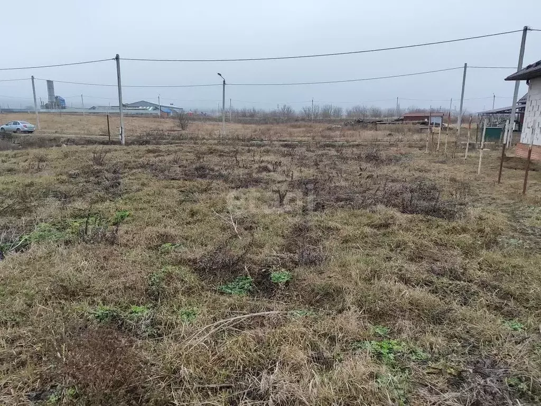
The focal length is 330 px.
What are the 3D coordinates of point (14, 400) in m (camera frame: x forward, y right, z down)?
(2.27, -1.76, 1.36)

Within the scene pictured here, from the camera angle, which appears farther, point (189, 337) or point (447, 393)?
point (189, 337)

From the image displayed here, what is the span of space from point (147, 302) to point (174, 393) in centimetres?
139

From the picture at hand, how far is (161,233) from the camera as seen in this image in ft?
17.9

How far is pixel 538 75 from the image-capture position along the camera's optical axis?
12.7m

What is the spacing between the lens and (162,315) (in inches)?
130

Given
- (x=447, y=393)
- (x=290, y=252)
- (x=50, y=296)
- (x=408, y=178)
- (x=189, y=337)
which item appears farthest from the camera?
(x=408, y=178)

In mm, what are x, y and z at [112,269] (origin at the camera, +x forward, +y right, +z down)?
(4129, -1975, 828)

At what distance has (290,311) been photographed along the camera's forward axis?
3426 millimetres

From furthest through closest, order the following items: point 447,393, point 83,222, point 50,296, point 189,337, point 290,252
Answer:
point 83,222
point 290,252
point 50,296
point 189,337
point 447,393

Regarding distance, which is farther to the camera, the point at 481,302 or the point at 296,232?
the point at 296,232

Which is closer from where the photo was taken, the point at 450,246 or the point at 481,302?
the point at 481,302

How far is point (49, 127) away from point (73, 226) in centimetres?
3449

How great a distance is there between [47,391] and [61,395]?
6.0 inches

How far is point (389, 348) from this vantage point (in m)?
2.86

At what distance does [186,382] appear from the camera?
2.47m

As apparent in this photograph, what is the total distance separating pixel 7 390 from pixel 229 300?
1.90m

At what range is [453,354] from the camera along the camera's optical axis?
110 inches

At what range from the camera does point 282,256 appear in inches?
185

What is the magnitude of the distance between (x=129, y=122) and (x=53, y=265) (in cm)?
4323

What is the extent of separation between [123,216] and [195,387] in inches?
184

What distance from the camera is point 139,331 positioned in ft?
10.1

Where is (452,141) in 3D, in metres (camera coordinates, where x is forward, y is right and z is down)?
(24.48, 13.47, -4.52)
